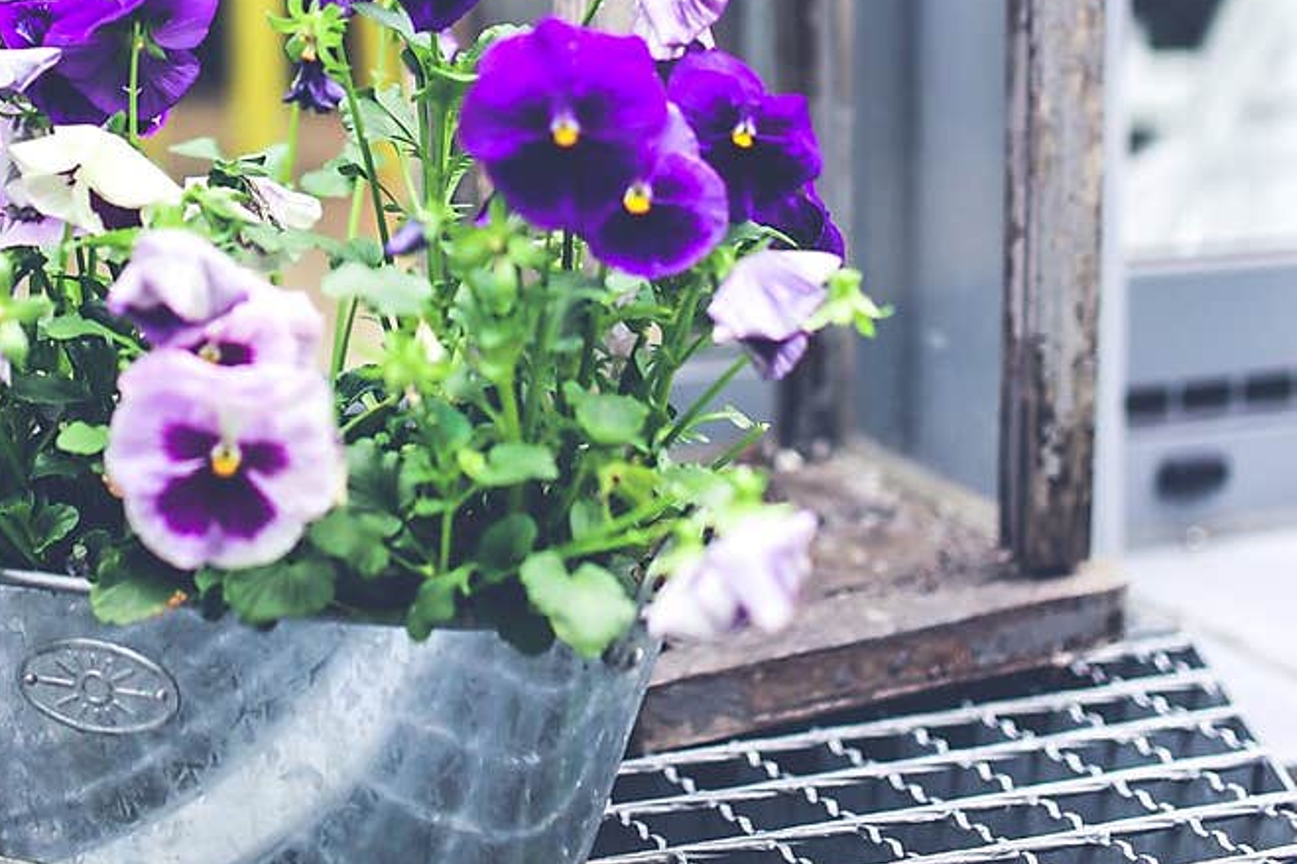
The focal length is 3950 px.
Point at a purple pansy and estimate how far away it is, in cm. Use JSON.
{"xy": [223, 459], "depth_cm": 100.3}
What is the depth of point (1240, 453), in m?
1.542
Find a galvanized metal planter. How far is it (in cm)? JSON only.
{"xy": [209, 742], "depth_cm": 105.7}
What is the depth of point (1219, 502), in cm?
153.8
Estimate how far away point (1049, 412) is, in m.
1.271
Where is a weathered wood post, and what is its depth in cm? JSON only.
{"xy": [1049, 40], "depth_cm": 125.8}
